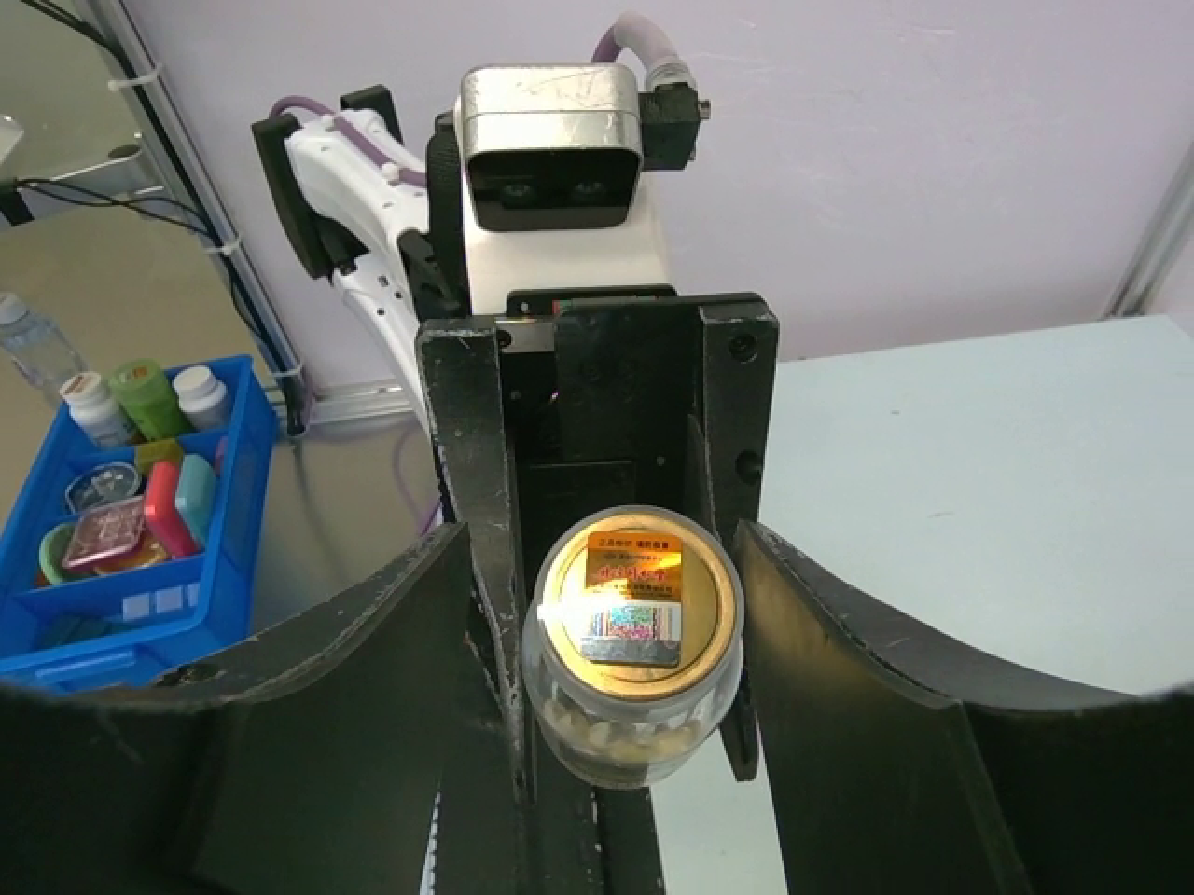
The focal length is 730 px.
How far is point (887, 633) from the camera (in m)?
0.088
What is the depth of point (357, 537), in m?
0.739
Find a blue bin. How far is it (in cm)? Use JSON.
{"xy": [172, 625], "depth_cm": 57.1}
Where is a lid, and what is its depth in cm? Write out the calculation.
Position in the image: (640, 606)
Edges: (639, 508), (639, 700)
Apparent span = 700 - 508 = 192 px
Physical span ~ 3.7 cm
Distance = focal length * physical span / apparent span = 730 * 3.7 / 192 = 14.1 cm
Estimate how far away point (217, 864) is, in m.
0.058
